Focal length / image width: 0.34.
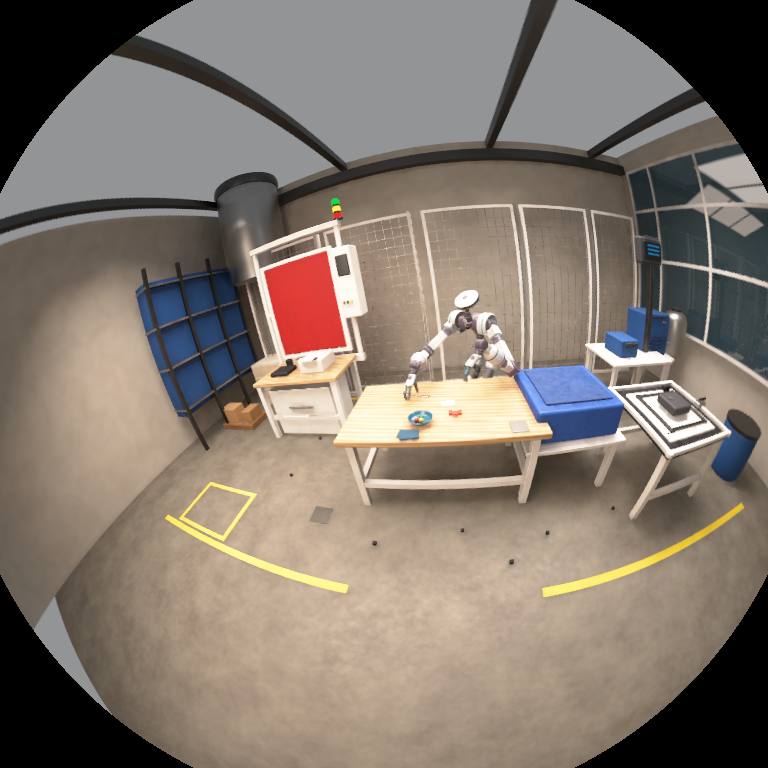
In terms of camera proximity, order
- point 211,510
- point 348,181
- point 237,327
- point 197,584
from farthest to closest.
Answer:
point 237,327, point 348,181, point 211,510, point 197,584

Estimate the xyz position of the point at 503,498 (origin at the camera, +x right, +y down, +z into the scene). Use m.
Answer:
(0.996, 0.954, 1.851)

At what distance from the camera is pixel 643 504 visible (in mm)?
1074

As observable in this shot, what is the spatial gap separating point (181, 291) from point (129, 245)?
53.06 inches

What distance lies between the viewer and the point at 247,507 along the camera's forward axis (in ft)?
7.127

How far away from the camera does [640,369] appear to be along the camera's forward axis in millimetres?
2145

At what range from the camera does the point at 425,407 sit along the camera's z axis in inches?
78.47

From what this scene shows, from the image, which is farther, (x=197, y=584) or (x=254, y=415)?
(x=254, y=415)

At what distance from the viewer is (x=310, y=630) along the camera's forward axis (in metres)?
1.071

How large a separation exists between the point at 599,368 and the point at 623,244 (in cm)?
243.5

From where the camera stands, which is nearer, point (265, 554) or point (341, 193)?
point (265, 554)

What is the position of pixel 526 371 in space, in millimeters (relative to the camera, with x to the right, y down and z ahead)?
(1238, -109, 2010)

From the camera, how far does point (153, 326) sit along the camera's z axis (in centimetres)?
248.3

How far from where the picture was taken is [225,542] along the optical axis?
175.5 cm

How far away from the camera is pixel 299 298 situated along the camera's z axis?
3153mm

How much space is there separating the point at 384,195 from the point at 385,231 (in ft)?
2.148

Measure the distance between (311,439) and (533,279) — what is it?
423.9 centimetres

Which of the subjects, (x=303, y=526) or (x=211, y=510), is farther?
(x=211, y=510)

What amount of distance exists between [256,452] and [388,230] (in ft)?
12.914

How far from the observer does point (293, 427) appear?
10.661ft

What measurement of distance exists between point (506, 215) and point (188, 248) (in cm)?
557.7

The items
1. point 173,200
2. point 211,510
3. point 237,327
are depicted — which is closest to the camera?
point 211,510

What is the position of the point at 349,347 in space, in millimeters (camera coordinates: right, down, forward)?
(-447, -473, 3307)
